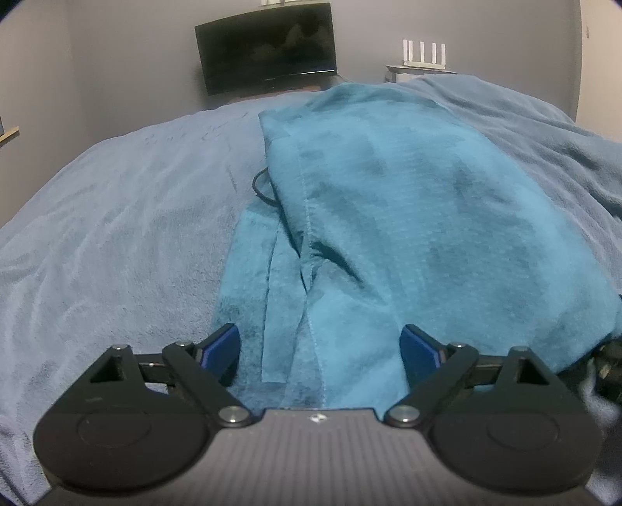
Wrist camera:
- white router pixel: 423,54
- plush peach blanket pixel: not visible
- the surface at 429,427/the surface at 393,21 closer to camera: the surface at 429,427
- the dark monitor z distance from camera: 126.6 cm
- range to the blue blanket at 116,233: 30.3 cm
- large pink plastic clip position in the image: no large pink plastic clip visible
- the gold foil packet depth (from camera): not in the image
